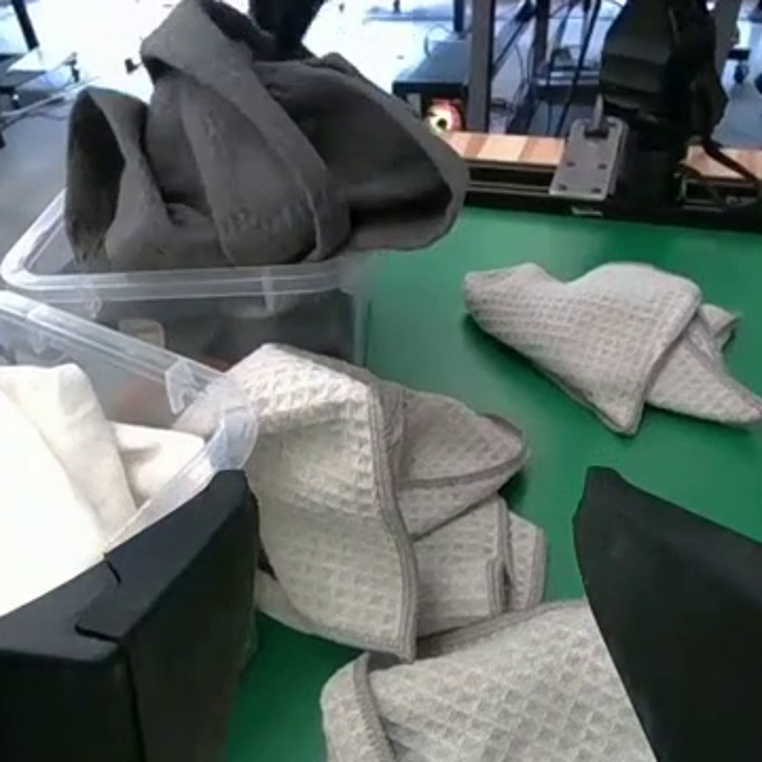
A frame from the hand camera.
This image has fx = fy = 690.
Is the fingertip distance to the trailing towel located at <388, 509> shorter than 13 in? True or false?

true

